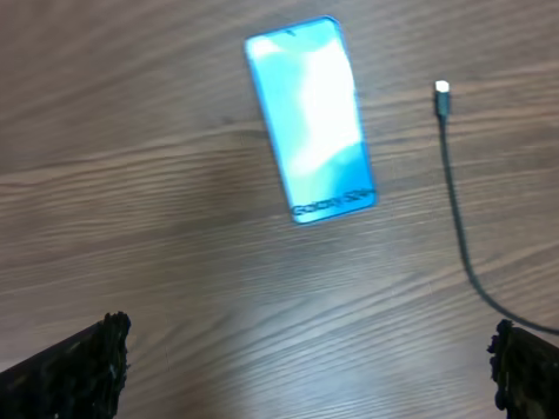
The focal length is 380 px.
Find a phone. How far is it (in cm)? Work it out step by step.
Location: (298, 60)
Endpoints: (288, 26), (340, 213)
Apparent size = sqrt((340 - 288)^2 + (213 - 26)^2) = 194 px
True size: about 15.5 cm
Distance from the camera = focal length * true size / apparent size = 380 * 15.5 / 194 = 30.4 cm
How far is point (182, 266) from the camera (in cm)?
33.8
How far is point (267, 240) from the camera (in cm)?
33.9
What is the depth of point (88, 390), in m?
0.081
